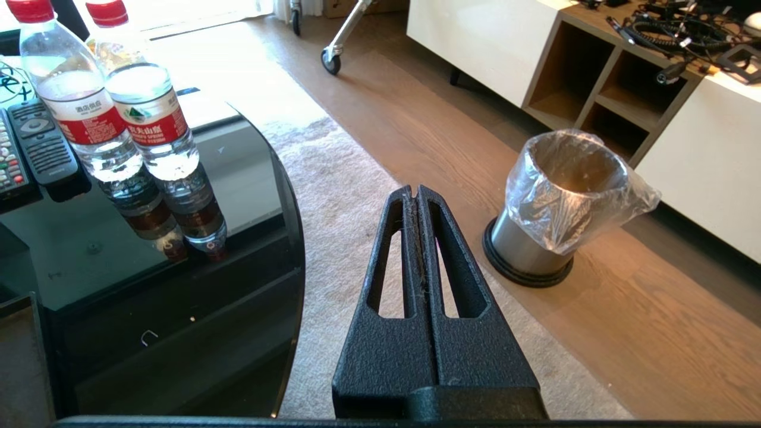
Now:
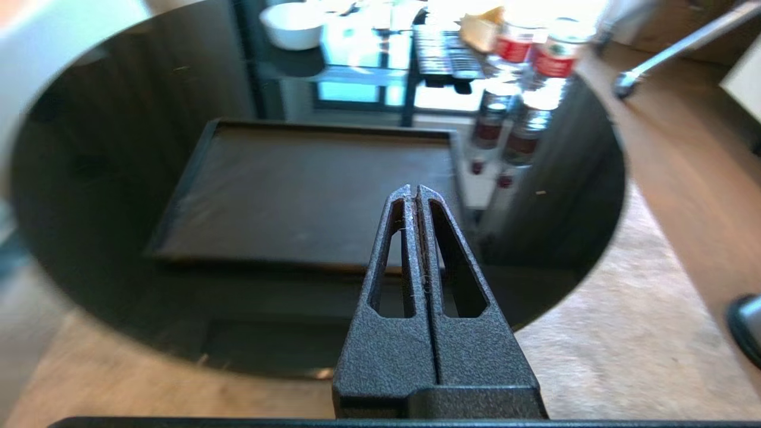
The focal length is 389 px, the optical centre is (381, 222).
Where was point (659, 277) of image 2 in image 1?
hidden
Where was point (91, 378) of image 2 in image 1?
out of view
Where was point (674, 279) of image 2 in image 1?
hidden
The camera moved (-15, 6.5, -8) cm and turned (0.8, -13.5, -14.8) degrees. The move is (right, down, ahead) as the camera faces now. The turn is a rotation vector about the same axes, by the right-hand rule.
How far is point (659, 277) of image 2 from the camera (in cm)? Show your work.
Match in image 1: hidden, so can't triangulate
Depth by eye ≈ 104.3 cm
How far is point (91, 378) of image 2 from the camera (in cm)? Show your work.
Match in image 1: out of view, so can't triangulate
Depth by eye ≈ 60.6 cm
